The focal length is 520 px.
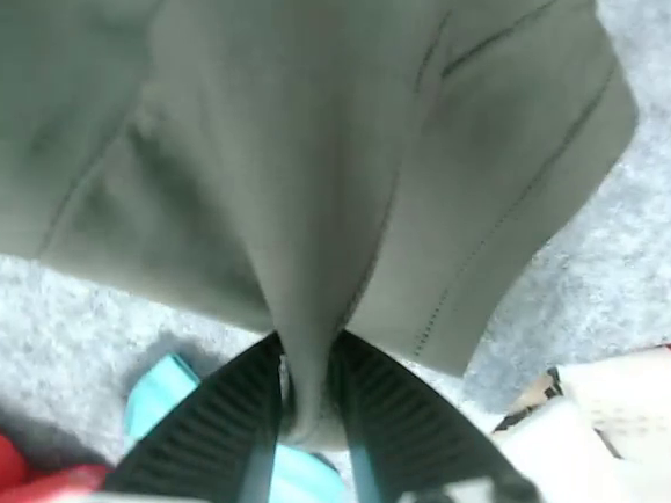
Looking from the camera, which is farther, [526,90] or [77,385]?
[77,385]

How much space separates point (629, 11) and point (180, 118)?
12.5 cm

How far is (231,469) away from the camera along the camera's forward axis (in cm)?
8.6

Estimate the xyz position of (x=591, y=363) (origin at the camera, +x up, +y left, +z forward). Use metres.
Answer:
(-0.045, -0.104, 0.211)

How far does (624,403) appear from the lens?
0.713ft

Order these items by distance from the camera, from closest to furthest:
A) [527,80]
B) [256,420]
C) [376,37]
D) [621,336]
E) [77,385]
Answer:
[256,420] → [376,37] → [527,80] → [77,385] → [621,336]

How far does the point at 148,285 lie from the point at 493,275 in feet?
0.366

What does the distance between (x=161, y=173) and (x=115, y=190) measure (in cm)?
1.2

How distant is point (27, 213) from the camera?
13.2 centimetres

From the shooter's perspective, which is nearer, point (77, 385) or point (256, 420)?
point (256, 420)

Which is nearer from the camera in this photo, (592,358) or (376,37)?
(376,37)

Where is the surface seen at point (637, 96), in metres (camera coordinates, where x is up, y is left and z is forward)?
(0.047, -0.092, 0.158)

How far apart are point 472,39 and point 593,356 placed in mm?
141

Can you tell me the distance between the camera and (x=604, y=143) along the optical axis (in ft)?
0.521

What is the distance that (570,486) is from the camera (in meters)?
0.208

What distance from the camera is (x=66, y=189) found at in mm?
131

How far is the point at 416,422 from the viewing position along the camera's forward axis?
9.6 centimetres

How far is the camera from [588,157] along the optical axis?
16.0cm

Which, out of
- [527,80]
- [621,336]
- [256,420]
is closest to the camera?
[256,420]

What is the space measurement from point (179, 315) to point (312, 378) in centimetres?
6.5

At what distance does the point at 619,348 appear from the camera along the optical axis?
21.3 centimetres

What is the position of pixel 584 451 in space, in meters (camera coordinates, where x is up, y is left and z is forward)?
(-0.081, -0.100, 0.210)
